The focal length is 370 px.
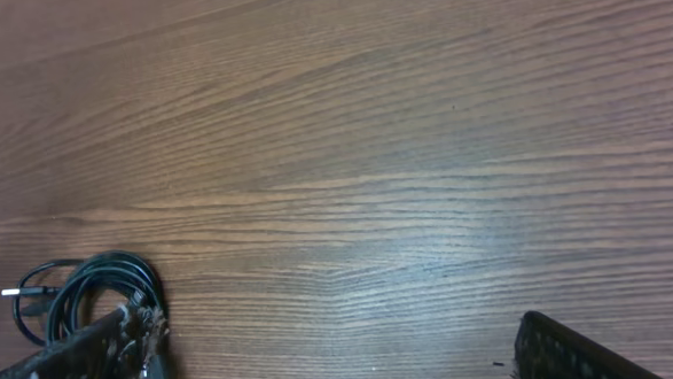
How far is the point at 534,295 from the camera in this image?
24.1cm

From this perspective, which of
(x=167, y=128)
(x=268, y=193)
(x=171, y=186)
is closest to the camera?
(x=268, y=193)

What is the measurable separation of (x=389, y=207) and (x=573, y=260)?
0.128m

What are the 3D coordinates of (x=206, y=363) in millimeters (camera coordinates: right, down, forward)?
(-100, 134, 285)

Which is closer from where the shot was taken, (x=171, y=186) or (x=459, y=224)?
(x=459, y=224)

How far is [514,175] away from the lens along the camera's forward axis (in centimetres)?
26.9

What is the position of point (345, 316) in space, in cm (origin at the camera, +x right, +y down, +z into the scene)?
(0.7, 9.2, 26.9)

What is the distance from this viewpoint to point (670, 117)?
0.833ft

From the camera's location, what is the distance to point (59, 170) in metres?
0.394

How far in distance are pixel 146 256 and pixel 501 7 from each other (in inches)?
14.91

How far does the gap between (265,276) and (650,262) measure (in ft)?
0.862

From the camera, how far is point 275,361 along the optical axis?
272mm

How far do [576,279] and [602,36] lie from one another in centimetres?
19.0

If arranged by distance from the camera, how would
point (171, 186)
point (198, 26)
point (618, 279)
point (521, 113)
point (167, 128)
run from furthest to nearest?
1. point (198, 26)
2. point (167, 128)
3. point (171, 186)
4. point (521, 113)
5. point (618, 279)

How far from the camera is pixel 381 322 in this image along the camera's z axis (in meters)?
0.261

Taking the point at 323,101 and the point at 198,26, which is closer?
the point at 323,101

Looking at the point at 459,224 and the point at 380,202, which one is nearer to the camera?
the point at 459,224

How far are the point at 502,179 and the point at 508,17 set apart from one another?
0.477ft

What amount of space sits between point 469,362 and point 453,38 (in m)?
0.255

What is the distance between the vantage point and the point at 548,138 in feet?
0.889

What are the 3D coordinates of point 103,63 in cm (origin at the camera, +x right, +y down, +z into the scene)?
(-27.1, -14.6, 43.1)

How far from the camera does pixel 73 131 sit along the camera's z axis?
0.408m

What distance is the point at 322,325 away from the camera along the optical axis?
27.1 centimetres
